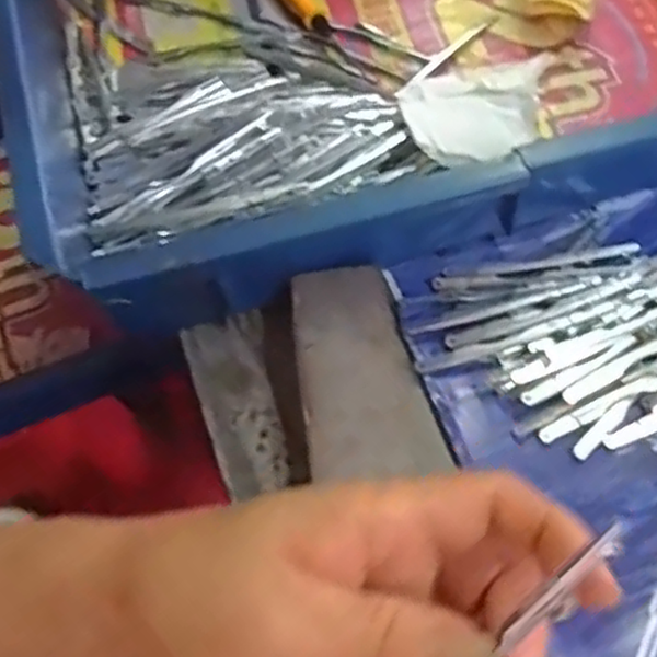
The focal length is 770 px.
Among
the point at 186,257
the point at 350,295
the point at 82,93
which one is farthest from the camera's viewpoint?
the point at 82,93

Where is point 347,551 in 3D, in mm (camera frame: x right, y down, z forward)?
(6, 62, 217)

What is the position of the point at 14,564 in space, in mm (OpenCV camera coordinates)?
(-96, 74, 266)

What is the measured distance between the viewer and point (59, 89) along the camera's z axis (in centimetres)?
46.3

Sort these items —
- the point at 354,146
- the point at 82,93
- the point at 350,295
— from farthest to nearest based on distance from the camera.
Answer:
the point at 82,93, the point at 354,146, the point at 350,295

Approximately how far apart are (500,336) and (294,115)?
0.526ft

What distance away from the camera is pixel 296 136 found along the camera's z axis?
16.05 inches

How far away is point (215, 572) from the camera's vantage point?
0.721 feet

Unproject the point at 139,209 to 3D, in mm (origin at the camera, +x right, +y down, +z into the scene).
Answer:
(-90, -59, 398)

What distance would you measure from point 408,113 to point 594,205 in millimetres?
118

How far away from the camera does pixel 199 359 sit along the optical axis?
0.40 meters

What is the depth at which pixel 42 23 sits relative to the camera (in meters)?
0.48

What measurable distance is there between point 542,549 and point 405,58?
35.2 centimetres

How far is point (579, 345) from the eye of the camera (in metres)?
0.37

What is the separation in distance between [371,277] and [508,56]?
0.20 metres

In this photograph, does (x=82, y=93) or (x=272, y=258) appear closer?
(x=272, y=258)

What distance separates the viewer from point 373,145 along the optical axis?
0.41 m

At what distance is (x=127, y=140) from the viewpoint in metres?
0.43

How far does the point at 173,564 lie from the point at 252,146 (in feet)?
0.77

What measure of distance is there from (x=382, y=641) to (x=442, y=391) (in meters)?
0.18

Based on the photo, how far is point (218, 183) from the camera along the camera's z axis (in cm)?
39.7

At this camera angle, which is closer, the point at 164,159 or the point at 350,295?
the point at 350,295

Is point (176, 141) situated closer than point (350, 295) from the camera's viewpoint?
No
